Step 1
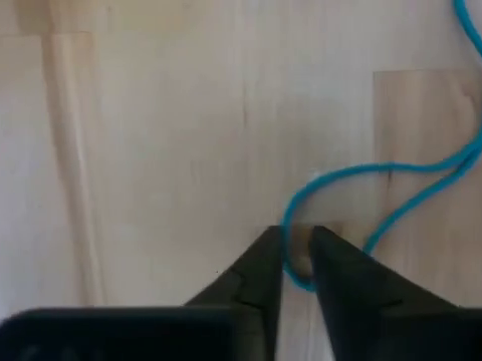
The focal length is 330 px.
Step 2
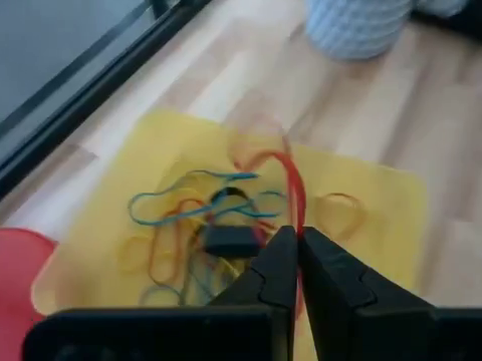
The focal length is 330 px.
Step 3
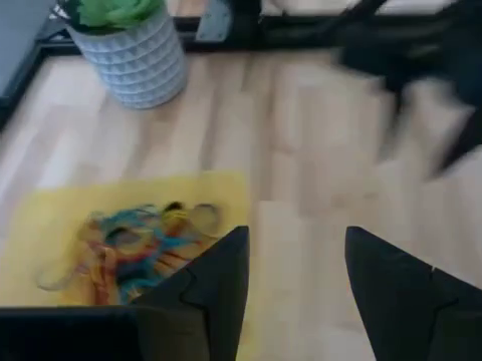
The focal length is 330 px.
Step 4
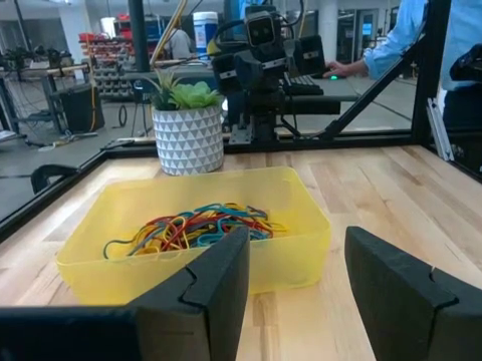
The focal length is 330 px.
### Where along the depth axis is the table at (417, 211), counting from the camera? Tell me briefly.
Depth: 14.3 in.

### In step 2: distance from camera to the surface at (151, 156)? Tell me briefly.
About 14.2 in.

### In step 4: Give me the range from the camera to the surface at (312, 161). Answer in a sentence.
Its depth is about 20.2 in.

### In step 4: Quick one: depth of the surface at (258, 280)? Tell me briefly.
Around 11.0 in.

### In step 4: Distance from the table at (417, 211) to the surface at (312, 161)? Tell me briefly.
Approximately 7.4 in.

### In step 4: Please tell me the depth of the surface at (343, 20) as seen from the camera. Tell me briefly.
116.0 in from the camera.

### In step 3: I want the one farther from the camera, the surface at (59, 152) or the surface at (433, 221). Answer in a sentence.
The surface at (59, 152) is more distant.

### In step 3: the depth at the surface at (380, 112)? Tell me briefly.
Roughly 17.0 in.

